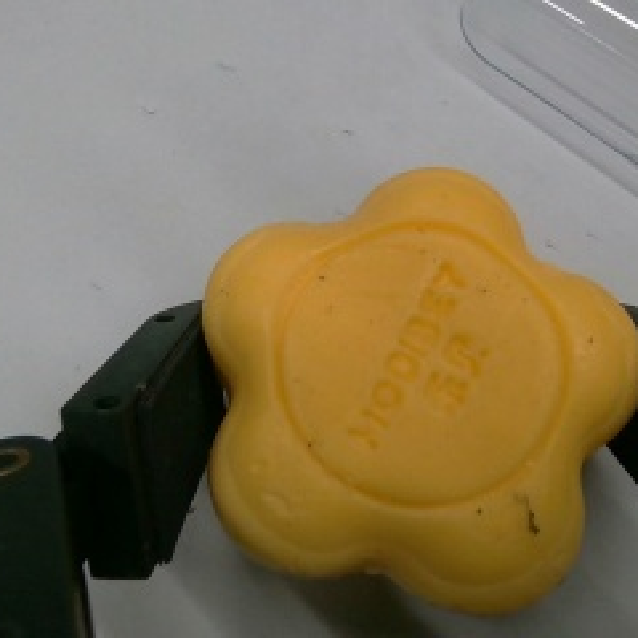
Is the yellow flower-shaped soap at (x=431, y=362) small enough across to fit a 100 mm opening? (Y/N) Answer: Y.
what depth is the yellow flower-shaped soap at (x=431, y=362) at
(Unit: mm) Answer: 77
